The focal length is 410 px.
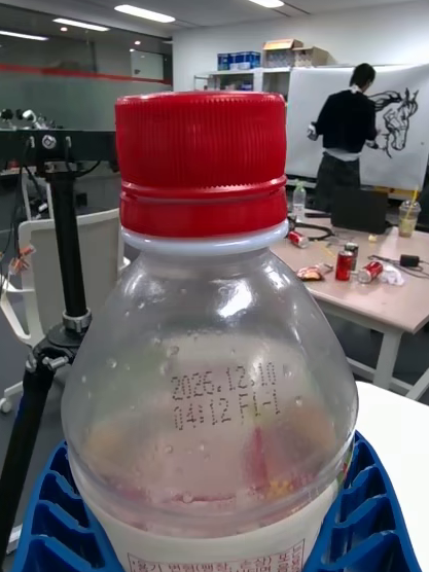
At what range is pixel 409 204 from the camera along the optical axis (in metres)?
1.958

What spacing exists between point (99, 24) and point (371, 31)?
14.014 ft

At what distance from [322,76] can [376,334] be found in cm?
432.8

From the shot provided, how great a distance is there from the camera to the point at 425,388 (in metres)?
1.907

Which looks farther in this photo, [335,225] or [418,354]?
[418,354]

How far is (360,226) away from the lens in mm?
2037

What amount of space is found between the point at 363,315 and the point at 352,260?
261mm

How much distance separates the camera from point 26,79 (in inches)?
245.94

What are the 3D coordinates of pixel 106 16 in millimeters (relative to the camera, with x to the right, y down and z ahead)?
(-1767, -4403, 6605)

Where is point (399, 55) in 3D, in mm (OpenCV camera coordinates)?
(2654, -3312, 5744)

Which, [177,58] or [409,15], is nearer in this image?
[409,15]

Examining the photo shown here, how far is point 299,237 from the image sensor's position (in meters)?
1.827

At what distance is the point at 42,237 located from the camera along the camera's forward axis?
1.484 m

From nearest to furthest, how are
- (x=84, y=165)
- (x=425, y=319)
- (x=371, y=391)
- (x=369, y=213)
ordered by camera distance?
(x=84, y=165)
(x=371, y=391)
(x=425, y=319)
(x=369, y=213)

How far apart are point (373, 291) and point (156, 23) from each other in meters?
7.512

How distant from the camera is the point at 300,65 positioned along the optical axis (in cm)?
624.0

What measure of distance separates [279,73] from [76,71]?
331.9cm

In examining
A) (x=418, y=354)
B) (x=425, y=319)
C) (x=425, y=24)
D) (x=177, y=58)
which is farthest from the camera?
(x=177, y=58)

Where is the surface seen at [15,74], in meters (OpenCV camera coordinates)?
(-3.023, -3.220, 6.147)

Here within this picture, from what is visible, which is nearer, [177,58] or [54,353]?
[54,353]

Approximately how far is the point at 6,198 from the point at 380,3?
606.4cm

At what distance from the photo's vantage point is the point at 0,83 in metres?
6.053

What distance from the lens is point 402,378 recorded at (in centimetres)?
215.3
